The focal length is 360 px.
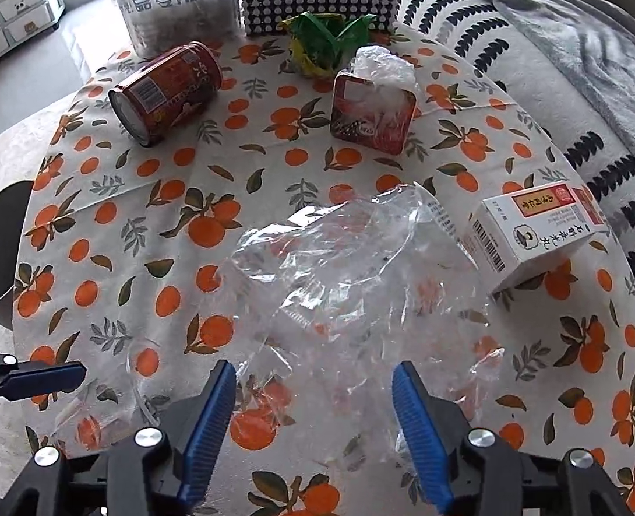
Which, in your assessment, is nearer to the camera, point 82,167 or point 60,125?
point 82,167

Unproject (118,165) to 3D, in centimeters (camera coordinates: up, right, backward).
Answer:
(8.5, -17.8, -28.0)

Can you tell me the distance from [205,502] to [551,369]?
0.242 m

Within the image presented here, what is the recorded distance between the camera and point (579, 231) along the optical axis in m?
0.201

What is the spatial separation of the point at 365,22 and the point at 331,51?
0.056 meters

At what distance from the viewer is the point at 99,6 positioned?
151.1 centimetres

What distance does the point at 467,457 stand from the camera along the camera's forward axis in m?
0.071

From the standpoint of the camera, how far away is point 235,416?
191mm

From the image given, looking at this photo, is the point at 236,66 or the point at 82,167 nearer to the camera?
the point at 82,167

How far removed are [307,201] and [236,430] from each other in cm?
16.4

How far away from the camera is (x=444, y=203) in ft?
0.868

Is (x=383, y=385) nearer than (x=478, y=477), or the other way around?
(x=478, y=477)

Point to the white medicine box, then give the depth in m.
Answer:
[529,237], 0.196 m

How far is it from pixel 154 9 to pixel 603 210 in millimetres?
555

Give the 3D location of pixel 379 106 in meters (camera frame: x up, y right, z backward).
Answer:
(0.115, 0.047, -0.255)

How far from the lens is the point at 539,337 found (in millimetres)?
215

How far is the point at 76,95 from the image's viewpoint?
34.4 cm

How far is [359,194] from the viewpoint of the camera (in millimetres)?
266

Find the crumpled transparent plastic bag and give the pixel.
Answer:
[337,277]
